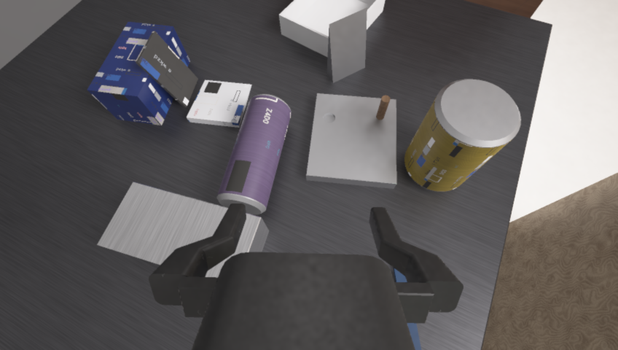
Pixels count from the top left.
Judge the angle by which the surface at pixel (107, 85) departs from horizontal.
0 deg
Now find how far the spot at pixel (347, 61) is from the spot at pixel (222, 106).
17.9 centimeters
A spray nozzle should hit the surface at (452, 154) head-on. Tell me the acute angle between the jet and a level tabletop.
0 deg
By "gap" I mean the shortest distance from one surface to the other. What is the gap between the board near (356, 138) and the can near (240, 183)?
2.9 centimeters
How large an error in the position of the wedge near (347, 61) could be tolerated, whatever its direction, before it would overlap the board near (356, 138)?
3.2 centimeters
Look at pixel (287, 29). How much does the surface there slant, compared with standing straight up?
0 deg
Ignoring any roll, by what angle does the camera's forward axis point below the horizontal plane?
65 deg
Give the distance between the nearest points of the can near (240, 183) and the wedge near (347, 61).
8.7 centimeters
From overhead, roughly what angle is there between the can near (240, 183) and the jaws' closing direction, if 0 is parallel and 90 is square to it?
80 deg
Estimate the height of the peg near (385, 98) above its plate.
3.5 centimeters
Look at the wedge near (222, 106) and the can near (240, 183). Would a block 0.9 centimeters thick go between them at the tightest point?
yes
